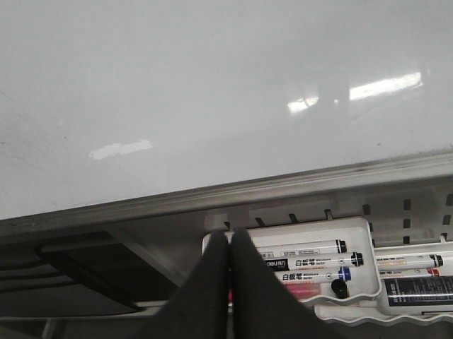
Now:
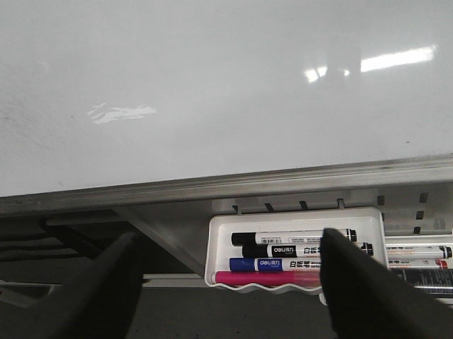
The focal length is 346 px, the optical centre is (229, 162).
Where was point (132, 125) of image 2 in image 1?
[123, 142]
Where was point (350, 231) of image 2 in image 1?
[340, 241]
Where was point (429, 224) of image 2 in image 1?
[418, 233]
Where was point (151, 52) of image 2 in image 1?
[138, 73]
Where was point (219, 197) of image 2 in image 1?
[208, 208]
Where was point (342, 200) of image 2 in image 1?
[329, 211]
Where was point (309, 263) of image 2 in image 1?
[302, 275]
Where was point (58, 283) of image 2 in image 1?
[54, 316]
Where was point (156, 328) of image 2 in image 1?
out of view
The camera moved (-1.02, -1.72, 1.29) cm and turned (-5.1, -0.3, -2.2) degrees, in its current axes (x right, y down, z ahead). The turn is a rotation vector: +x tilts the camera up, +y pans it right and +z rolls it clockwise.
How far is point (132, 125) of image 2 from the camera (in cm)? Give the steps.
In image 1: (123, 142)
Lens distortion: small
Without the rotation = (123, 142) rotated by (5.1, 0.3, 2.2) degrees = (125, 107)
Disparity in y = 107 - 125 = -18 px
Pixels from centre = 107 - 162 = -55 px
Depth = (focal length * move down - pixels from centre * move ahead) / disparity = (346 * (-1.72) - (-55) * 1.29) / (-18) = (-595.12 - (-70.95)) / (-18) = -524.17 / (-18) = 29.1 cm
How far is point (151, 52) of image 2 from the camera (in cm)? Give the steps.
In image 1: (138, 73)
Lens distortion: small
Without the rotation = (138, 73) rotated by (5.1, 0.3, 2.2) degrees = (142, 36)
Disparity in y = 36 - 52 = -16 px
Pixels from centre = 36 - 162 = -126 px
Depth = (focal length * move down - pixels from centre * move ahead) / disparity = (346 * (-1.72) - (-126) * 1.29) / (-16) = (-595.12 - (-162.54)) / (-16) = -432.58 / (-16) = 27.0 cm
